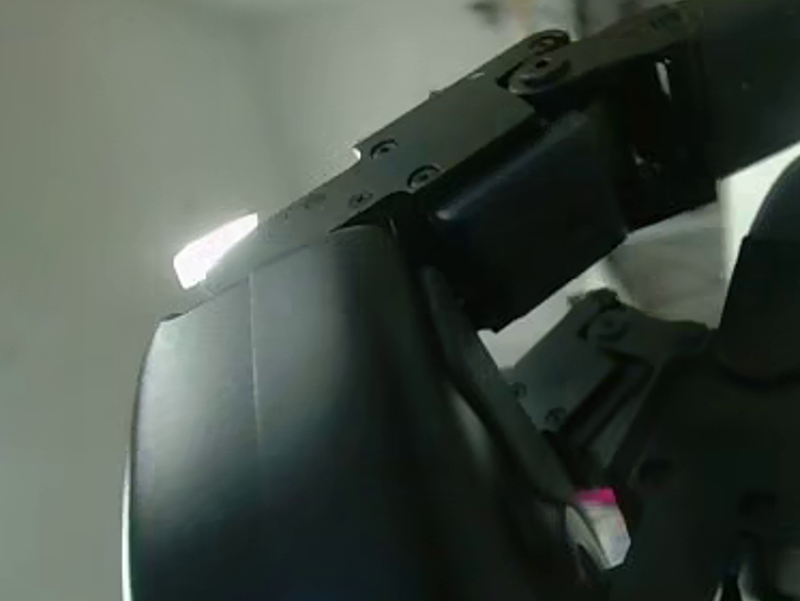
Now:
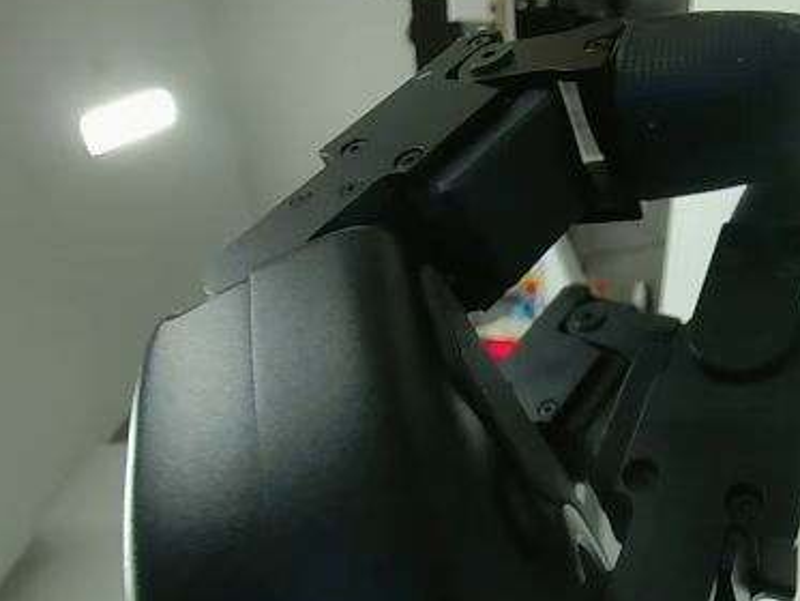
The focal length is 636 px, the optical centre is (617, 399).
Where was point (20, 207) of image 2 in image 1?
[129, 335]
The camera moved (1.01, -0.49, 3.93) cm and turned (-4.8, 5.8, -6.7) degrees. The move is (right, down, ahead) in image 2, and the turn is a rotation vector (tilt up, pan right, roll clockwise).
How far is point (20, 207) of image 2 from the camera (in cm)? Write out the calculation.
Match in image 1: (129, 335)
Lens distortion: too large to triangulate
Depth ≈ 252.1 cm
